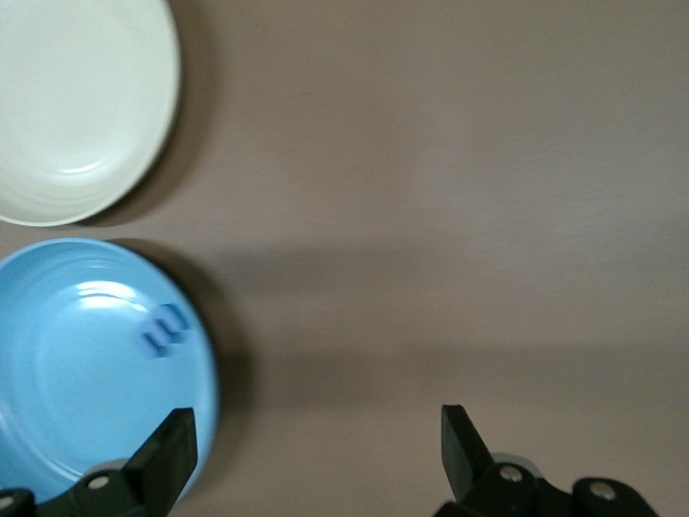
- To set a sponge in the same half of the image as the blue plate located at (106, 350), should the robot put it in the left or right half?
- left
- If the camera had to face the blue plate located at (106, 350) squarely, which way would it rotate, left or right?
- left
